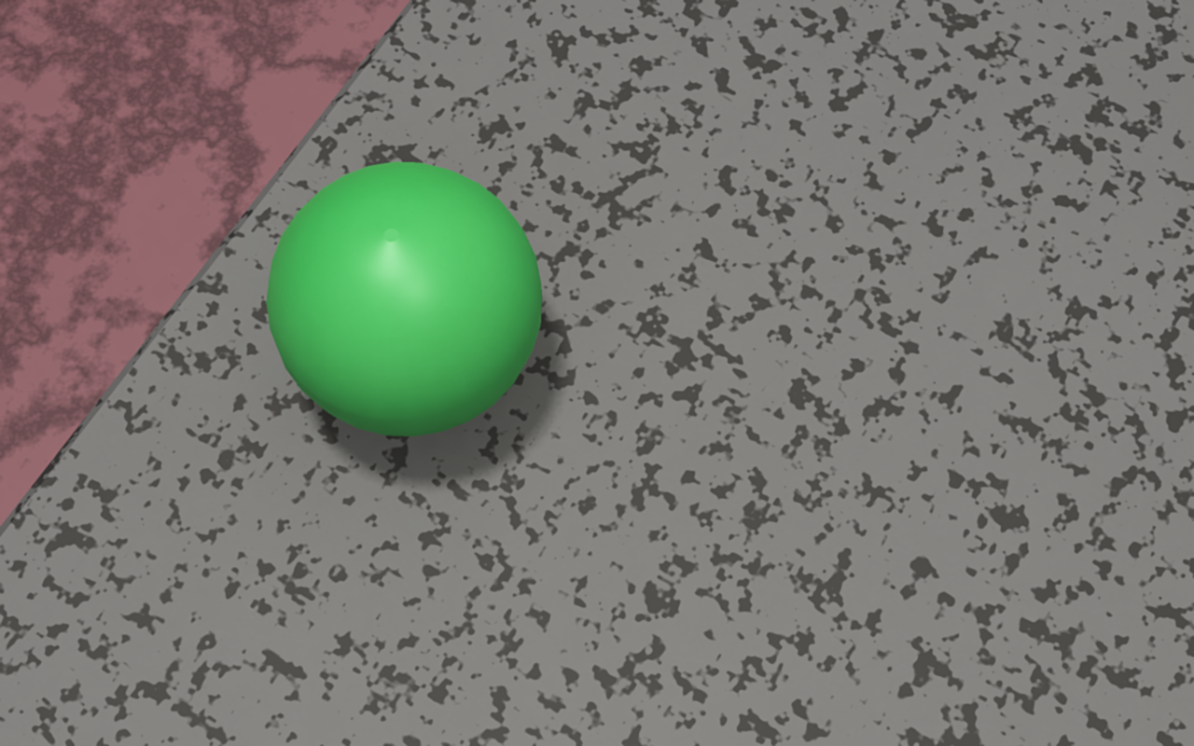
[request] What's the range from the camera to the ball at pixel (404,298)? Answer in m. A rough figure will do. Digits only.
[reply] 0.25
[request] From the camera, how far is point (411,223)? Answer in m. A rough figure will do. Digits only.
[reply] 0.25
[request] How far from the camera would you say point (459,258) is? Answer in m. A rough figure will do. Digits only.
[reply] 0.25
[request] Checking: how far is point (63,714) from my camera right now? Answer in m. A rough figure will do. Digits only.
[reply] 0.27
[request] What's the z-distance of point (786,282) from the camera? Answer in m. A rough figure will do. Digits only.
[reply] 0.29
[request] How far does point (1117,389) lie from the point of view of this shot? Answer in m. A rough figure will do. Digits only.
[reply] 0.29
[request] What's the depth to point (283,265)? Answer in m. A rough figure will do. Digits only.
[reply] 0.26
